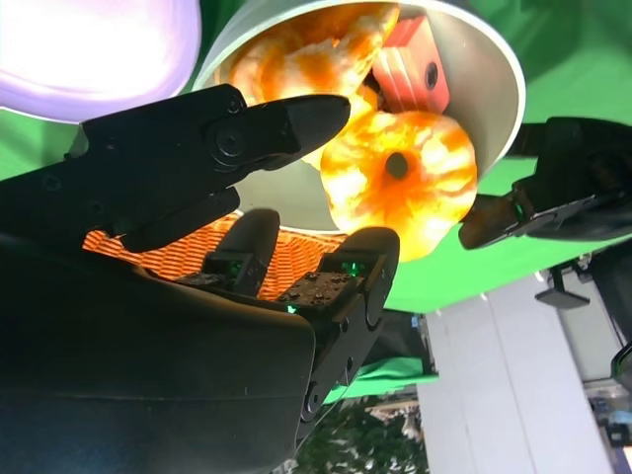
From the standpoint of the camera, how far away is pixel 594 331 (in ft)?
6.218

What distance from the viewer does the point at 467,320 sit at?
2358 mm

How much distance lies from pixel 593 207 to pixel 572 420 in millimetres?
2060

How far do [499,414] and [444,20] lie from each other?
2319 millimetres

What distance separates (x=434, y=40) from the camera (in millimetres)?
244

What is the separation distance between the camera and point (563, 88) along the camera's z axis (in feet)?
1.049

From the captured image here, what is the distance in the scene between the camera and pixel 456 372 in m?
2.339

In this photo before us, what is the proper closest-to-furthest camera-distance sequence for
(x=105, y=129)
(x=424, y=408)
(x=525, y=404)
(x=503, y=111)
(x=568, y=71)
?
(x=105, y=129) < (x=503, y=111) < (x=568, y=71) < (x=525, y=404) < (x=424, y=408)

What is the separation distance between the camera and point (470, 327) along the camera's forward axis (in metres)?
2.335

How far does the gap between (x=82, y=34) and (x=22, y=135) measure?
0.420 feet

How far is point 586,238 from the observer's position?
0.257 metres

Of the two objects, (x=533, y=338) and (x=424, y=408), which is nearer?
(x=533, y=338)

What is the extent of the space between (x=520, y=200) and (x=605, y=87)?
184 millimetres

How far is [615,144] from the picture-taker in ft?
0.772

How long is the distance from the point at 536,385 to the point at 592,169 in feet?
6.960

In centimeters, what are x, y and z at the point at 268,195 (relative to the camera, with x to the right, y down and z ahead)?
(-4.4, -3.3, 31.1)

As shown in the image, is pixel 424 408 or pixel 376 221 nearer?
pixel 376 221

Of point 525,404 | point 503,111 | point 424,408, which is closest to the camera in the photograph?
point 503,111

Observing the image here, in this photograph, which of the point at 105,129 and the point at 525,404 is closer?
the point at 105,129

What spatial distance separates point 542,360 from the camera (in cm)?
195.8

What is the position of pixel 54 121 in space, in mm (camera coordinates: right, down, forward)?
(-218, -93, 307)

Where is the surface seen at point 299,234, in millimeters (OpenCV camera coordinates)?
(-29, -2, 485)

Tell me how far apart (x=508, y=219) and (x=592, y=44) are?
16.6cm
